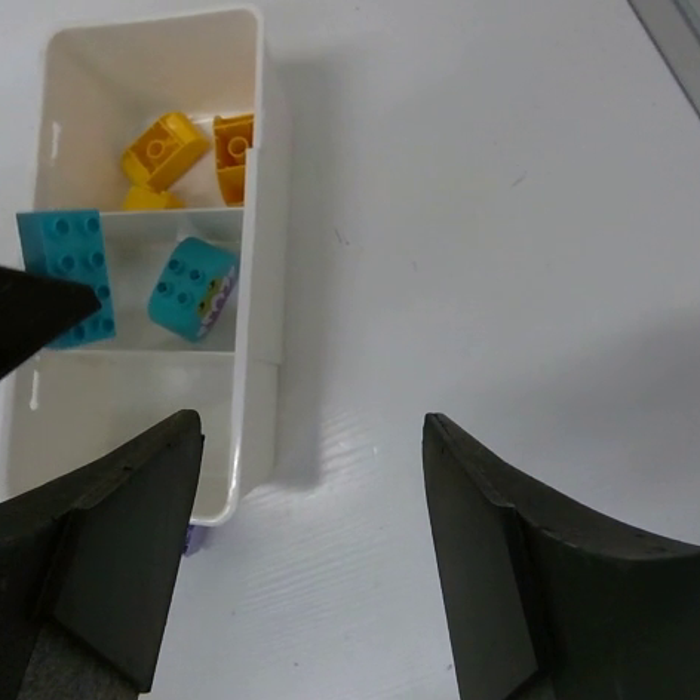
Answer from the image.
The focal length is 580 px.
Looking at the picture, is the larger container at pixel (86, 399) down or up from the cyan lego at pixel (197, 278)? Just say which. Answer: Down.
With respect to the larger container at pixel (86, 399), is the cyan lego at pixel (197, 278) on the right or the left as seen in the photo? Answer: Right.
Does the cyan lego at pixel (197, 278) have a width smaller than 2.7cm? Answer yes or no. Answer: No.
